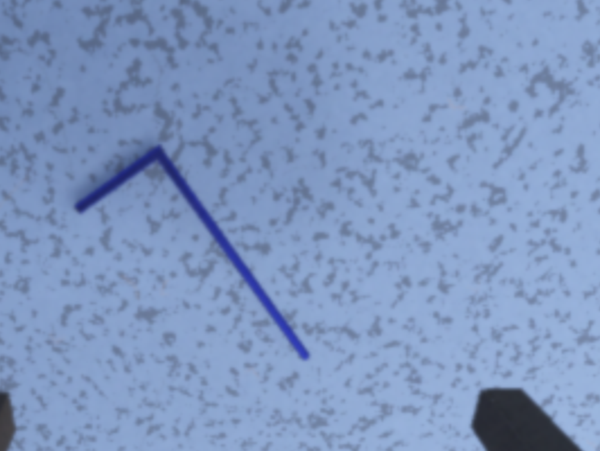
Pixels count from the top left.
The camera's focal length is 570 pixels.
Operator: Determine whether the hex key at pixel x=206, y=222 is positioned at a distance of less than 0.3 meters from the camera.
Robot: Yes
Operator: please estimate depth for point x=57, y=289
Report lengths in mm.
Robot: Around 153 millimeters
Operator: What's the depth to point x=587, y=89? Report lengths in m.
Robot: Around 0.159 meters
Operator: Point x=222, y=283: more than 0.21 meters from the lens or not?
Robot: No
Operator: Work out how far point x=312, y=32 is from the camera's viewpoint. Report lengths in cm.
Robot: Around 14.3 centimeters
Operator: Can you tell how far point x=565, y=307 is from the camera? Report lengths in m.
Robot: Around 0.182 meters
